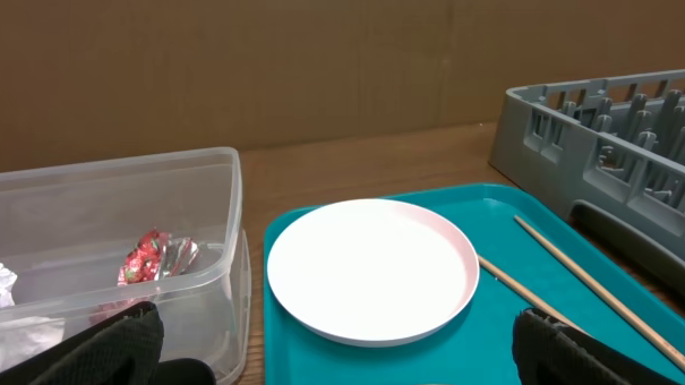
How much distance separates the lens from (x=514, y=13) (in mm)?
581

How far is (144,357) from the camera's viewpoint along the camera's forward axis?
0.09 meters

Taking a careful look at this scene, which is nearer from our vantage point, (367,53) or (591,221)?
(591,221)

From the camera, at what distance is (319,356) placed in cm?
26.9

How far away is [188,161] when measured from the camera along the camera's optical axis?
340mm

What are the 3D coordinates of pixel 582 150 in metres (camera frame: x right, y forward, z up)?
(0.244, 0.373, 0.043)

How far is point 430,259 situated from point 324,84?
0.35 meters

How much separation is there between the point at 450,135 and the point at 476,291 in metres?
0.36

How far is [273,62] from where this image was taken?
546 millimetres

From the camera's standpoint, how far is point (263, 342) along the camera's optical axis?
0.28 m

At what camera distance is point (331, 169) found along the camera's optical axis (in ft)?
1.74

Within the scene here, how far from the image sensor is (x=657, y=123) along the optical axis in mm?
519

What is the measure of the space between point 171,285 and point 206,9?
1.417ft

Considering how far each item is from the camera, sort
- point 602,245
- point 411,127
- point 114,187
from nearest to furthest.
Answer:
point 114,187
point 602,245
point 411,127

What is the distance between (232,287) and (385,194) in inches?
10.92

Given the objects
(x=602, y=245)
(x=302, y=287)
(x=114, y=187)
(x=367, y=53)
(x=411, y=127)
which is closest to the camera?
(x=302, y=287)

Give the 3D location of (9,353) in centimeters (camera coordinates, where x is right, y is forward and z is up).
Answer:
(-18.9, 20.5, -9.1)

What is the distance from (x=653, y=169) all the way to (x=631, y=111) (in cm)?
26.2

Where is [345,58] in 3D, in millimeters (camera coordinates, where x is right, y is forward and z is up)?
(5, 563, 205)

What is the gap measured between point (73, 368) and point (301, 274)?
10.65 inches

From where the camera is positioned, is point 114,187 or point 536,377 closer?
point 536,377

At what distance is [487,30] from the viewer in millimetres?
587

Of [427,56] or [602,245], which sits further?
[427,56]
